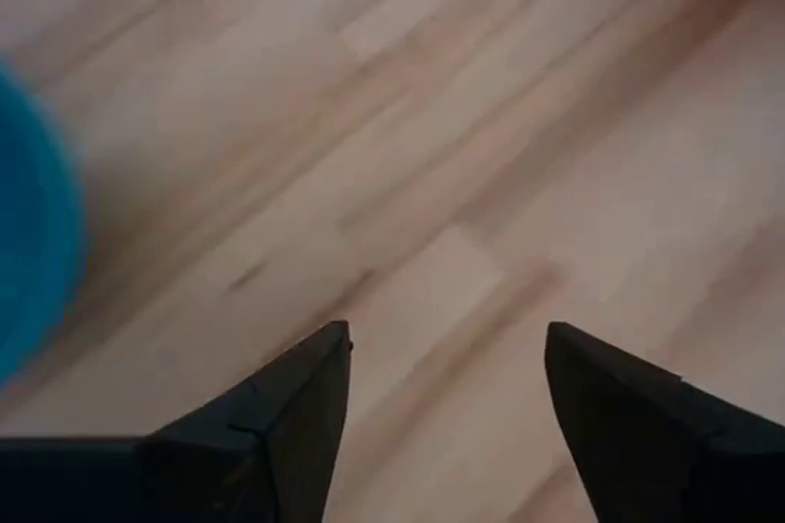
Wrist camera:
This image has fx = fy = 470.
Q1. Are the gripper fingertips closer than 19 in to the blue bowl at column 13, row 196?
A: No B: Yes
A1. B

